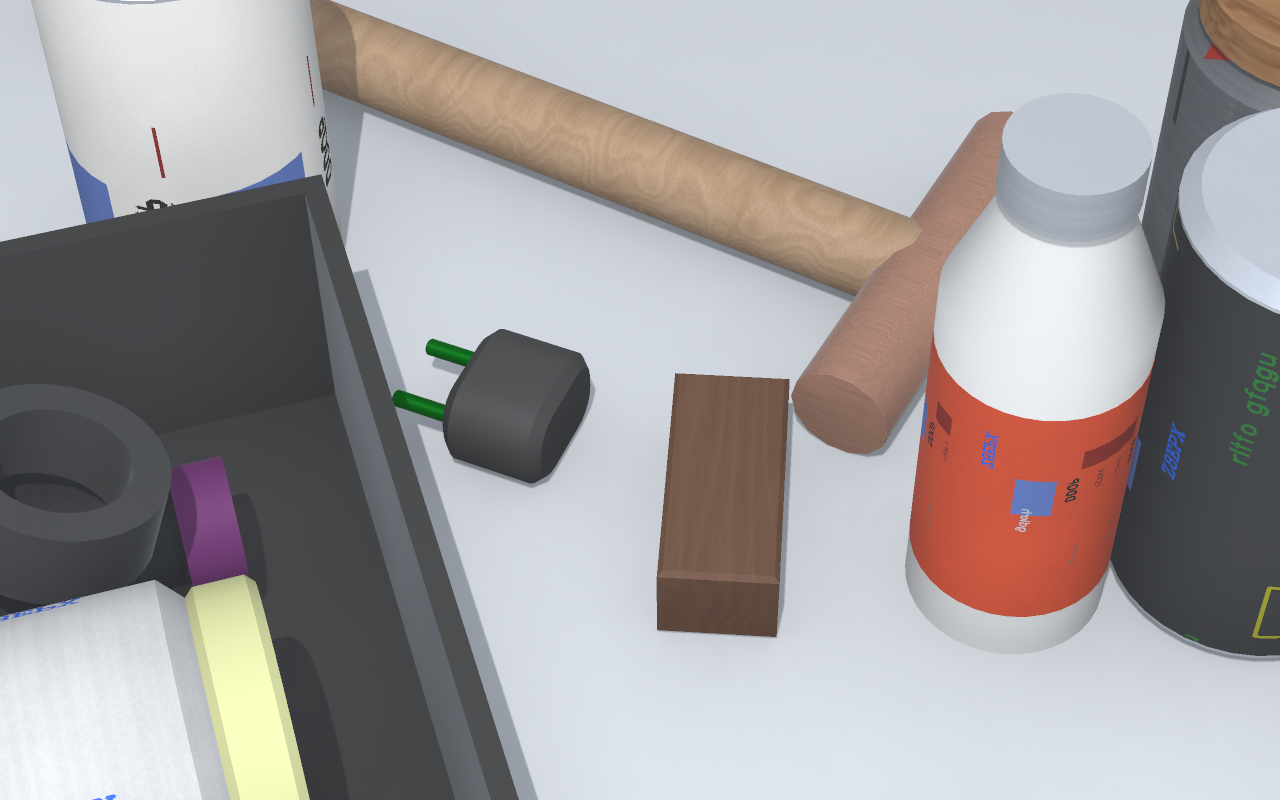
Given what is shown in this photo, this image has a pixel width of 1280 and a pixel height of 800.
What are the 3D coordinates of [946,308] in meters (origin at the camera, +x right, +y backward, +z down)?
(0.065, -0.521, -0.019)

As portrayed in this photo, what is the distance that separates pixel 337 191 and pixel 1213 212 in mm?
273

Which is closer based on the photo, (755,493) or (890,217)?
(755,493)

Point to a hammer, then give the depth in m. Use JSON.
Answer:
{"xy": [700, 202], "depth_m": 0.658}

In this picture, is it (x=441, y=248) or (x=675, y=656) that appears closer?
(x=675, y=656)

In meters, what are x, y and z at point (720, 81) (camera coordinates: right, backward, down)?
(0.023, -0.719, -0.093)

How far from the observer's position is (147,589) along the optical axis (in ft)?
1.649

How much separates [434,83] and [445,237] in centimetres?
4.4

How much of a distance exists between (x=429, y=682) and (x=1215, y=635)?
0.183m

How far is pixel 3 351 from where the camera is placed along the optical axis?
59.0 centimetres

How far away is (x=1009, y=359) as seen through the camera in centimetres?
51.1

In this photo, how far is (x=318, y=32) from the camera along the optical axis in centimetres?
69.8

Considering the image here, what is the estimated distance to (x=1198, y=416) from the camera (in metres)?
0.531

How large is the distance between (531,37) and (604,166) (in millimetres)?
82

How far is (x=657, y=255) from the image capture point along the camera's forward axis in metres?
0.672

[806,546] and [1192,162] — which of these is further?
[806,546]

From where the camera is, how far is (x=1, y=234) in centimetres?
67.9

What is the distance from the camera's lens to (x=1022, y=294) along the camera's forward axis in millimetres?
504

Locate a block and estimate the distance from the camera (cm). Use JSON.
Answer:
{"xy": [723, 506], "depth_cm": 58.4}
